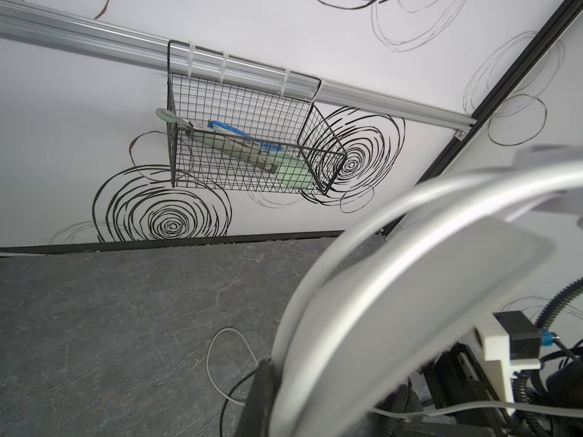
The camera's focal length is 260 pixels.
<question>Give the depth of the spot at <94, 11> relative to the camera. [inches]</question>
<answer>13.4</answer>
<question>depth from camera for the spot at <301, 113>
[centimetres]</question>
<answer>52.0</answer>
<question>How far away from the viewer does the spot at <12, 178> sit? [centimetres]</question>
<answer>45.1</answer>
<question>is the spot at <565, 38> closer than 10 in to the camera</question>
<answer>no</answer>
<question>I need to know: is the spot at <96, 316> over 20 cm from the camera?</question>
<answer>yes</answer>
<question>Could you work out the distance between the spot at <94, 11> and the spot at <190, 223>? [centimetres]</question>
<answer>43.1</answer>
